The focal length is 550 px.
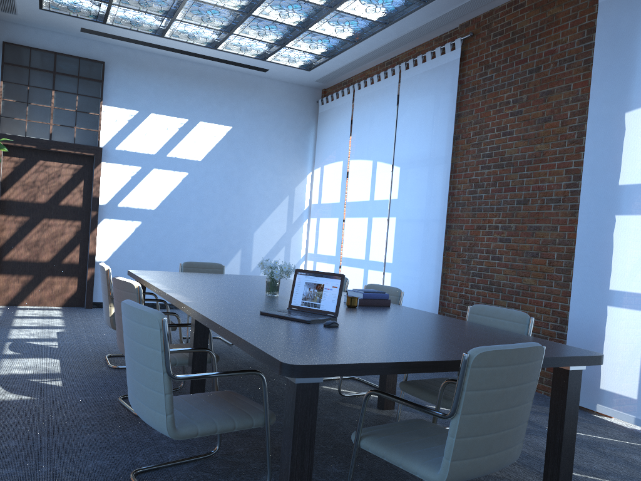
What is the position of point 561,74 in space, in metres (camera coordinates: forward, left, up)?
(5.28, -2.29, 1.79)

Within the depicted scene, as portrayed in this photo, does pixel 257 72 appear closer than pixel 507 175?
No

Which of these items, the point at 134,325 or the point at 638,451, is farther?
the point at 638,451

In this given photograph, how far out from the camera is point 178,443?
335 centimetres

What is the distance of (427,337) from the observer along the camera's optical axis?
2.98 metres

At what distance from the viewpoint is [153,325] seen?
7.92 ft

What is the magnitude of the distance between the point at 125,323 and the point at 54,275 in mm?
6365

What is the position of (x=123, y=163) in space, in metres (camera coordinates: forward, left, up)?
(8.55, 3.04, 1.52)

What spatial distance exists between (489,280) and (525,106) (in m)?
1.83

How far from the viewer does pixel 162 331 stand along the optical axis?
2388 millimetres

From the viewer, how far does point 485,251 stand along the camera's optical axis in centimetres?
605

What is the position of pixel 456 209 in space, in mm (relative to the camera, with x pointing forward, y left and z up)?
(6525, -1594, 625)

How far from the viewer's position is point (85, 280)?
8.48 metres

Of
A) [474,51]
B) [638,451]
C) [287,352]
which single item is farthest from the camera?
[474,51]

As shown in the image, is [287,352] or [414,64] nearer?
[287,352]

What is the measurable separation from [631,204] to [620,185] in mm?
195

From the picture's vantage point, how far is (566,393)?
286 centimetres

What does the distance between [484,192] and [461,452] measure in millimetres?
4409

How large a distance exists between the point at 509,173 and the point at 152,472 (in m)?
4.54

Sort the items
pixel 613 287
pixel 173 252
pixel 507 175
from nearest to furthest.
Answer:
pixel 613 287 → pixel 507 175 → pixel 173 252

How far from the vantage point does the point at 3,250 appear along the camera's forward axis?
26.1ft

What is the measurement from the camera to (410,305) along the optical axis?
7.09 metres

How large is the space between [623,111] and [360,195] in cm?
423
